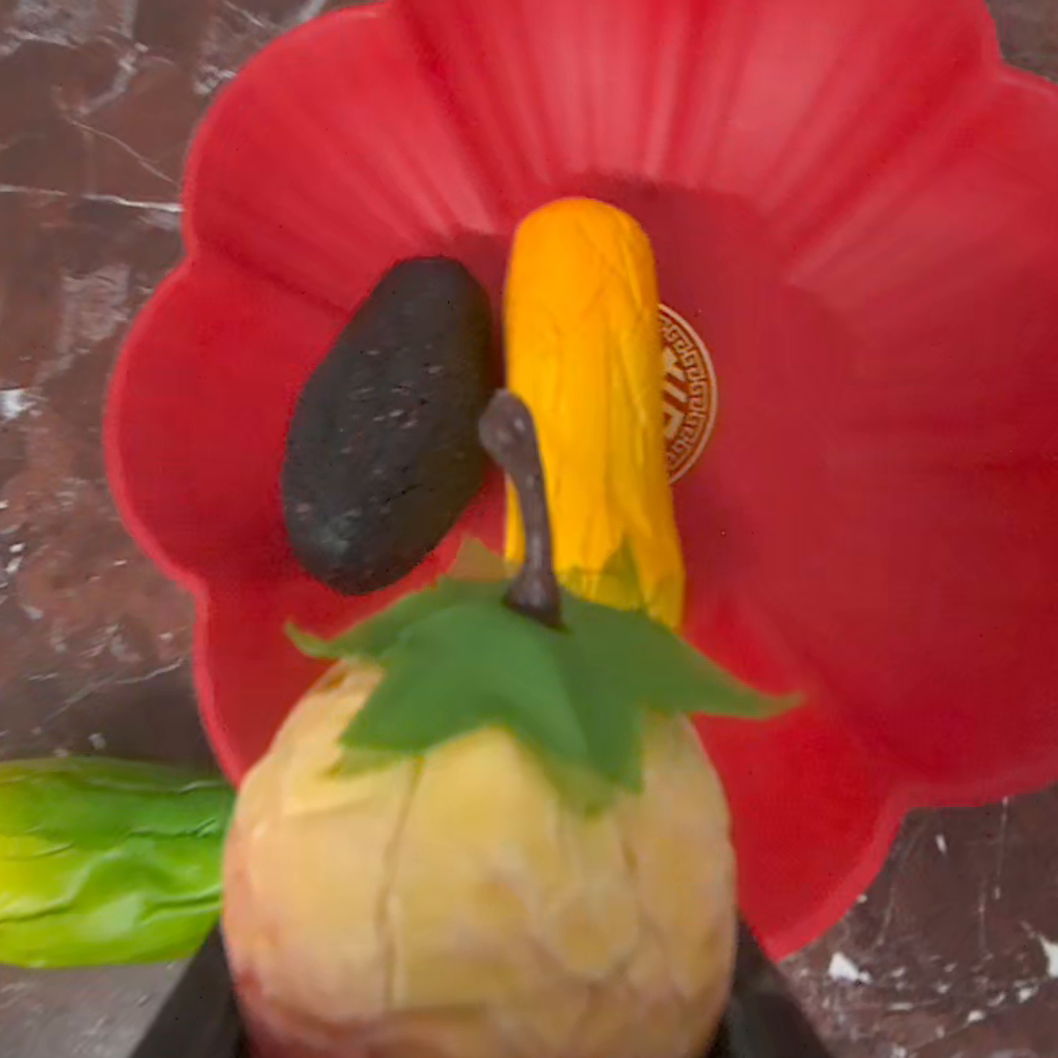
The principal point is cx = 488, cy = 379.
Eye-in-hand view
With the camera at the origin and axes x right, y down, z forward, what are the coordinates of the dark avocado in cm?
[-1.9, 1.3, 21.9]

